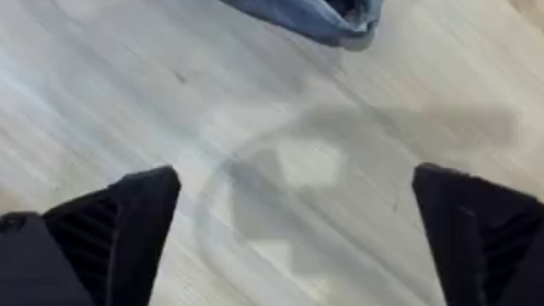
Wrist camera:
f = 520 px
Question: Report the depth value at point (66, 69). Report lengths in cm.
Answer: 42.7 centimeters

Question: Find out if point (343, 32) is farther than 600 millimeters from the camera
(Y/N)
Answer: N

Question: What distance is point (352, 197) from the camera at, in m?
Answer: 0.424 meters

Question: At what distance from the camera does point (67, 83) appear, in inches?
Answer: 16.9 inches

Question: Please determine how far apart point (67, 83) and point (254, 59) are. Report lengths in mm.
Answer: 153 millimeters

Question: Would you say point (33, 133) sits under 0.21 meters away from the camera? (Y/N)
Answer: N

